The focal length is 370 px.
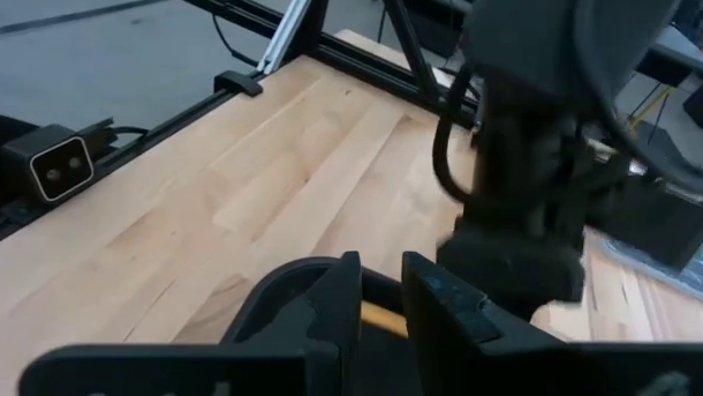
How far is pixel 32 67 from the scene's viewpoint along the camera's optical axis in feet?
5.413

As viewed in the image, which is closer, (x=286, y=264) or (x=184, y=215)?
(x=286, y=264)

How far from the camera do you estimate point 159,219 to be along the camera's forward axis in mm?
317

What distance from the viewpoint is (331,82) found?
0.576 m

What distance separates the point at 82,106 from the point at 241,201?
5.345 feet

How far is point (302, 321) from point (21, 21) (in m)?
2.607

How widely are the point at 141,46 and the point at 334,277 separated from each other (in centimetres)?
238.2

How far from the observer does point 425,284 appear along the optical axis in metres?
0.083

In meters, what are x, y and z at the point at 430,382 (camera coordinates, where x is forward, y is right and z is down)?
(0.084, 0.018, 0.041)

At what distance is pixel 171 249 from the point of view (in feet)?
0.984

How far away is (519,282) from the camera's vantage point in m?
0.147

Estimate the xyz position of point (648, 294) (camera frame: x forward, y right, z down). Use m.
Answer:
(0.424, 0.339, 0.111)

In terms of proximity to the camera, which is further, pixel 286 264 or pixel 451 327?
pixel 286 264

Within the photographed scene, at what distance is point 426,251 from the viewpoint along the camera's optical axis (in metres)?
0.377

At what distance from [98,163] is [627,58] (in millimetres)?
373

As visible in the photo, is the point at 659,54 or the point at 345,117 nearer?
the point at 345,117

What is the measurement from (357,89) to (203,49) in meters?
1.939

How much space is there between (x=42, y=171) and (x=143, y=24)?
7.814ft

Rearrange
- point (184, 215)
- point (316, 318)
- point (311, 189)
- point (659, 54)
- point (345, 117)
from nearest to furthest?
1. point (316, 318)
2. point (184, 215)
3. point (311, 189)
4. point (345, 117)
5. point (659, 54)

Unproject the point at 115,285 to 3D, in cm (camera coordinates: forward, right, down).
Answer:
(26.7, -17.0, 6.3)

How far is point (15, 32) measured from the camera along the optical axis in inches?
70.66

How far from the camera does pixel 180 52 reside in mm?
2069

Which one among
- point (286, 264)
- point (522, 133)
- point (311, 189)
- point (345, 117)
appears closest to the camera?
point (522, 133)
